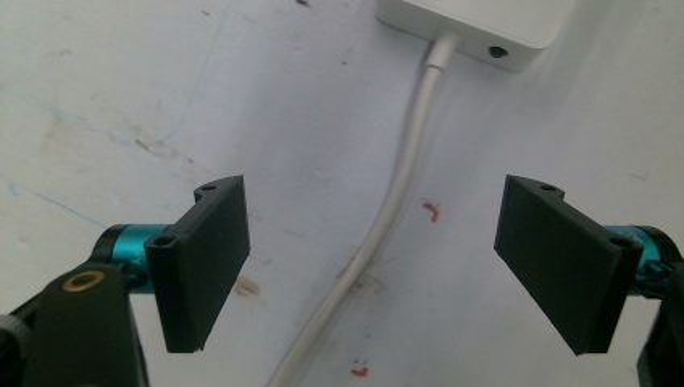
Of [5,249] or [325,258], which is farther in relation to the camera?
[5,249]

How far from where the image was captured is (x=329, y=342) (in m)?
0.192

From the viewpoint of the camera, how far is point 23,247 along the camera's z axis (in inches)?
8.67

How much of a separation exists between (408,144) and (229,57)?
0.113 m

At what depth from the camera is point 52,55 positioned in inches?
8.52

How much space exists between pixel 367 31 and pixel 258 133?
8.1cm

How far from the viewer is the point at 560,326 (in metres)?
0.083

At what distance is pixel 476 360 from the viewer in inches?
7.15

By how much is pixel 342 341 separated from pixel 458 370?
0.206ft

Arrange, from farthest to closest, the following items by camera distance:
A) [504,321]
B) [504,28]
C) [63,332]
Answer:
[504,321], [504,28], [63,332]

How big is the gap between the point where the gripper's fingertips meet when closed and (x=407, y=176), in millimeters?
76

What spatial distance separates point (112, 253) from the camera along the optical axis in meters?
0.079

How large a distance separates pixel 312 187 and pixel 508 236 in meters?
0.108

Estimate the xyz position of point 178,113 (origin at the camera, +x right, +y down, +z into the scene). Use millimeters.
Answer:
(-96, -47, 204)

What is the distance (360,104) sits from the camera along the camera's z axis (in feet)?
0.620

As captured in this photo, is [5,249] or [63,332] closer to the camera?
[63,332]

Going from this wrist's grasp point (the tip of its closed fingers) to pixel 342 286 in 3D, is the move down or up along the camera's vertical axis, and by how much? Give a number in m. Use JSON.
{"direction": "down", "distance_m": 0.042}

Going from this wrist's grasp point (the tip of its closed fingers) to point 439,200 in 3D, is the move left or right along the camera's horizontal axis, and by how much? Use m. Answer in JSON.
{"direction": "right", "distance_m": 0.041}

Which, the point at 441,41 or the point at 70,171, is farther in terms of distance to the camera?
the point at 70,171

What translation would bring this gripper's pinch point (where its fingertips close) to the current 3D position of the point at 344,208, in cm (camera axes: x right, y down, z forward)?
(-0.8, 0.1, 7.7)

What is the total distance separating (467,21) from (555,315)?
126mm

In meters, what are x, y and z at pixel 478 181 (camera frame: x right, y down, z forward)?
(0.070, -0.006, 0.181)

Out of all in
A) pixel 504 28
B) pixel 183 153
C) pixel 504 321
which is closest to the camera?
pixel 504 28

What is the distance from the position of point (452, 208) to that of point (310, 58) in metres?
0.112

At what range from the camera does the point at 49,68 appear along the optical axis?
217mm

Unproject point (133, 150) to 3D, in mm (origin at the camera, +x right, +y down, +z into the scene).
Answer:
(-125, -26, 208)

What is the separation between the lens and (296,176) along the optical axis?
19.4 cm
